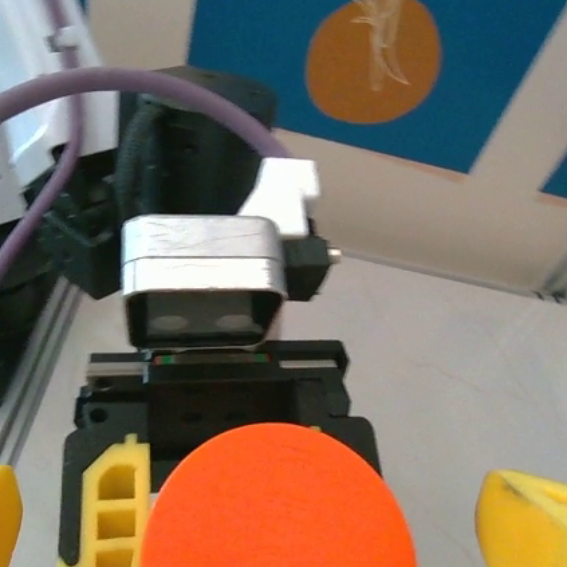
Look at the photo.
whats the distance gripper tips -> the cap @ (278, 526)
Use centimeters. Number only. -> 0.8
